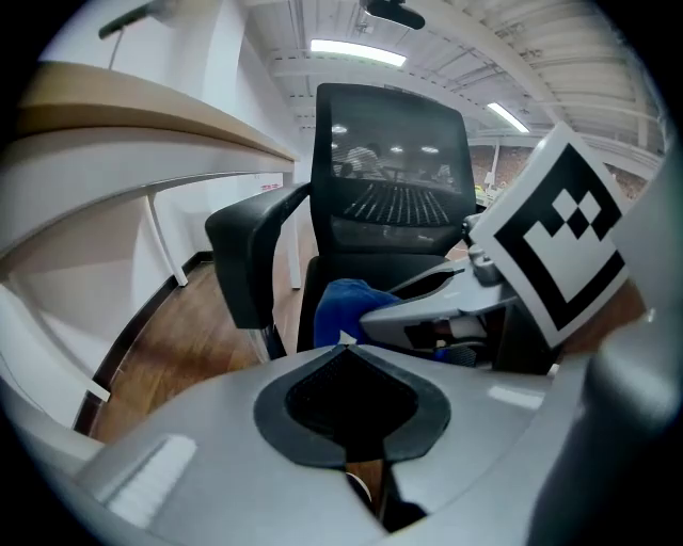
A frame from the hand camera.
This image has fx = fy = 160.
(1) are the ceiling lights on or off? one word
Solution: On
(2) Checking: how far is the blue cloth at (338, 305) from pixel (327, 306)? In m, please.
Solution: distance from the blue cloth at (338, 305) to pixel (327, 306) is roughly 0.014m
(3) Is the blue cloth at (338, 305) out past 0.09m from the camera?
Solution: yes
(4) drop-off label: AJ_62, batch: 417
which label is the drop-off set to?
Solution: The drop-off label is AJ_62.
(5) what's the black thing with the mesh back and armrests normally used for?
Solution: Sitting on
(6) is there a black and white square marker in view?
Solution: Yes, on the right
